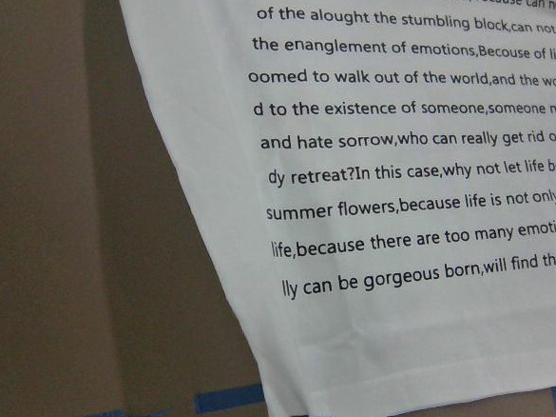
Depth check: which is nearer the camera, point (199,146) or point (323,47)?
A) point (323,47)
B) point (199,146)
B)
please estimate depth for point (137,387)
A) 33.1 centimeters
B) 23.6 centimeters
B)
Distance of point (101,212) from camera < 20 centimeters?
A) Yes
B) No
B)
So how far is point (137,387) from point (106,171)?
A) 6.6 centimeters
B) 12.0 centimeters
B)
Which one is deeper in the image, point (51,220) or point (546,403)?
A) point (546,403)
B) point (51,220)
A)
How much distance separates the camera from point (106,171)?
A) 25.3 centimeters
B) 152.8 centimeters
C) 46.0 centimeters
D) 83.9 centimeters
A)
I'm wondering how far point (51,220) is from point (546,403).
A) 69.3 centimeters
B) 14.8 centimeters
C) 6.9 centimeters
D) 32.1 centimeters
D)
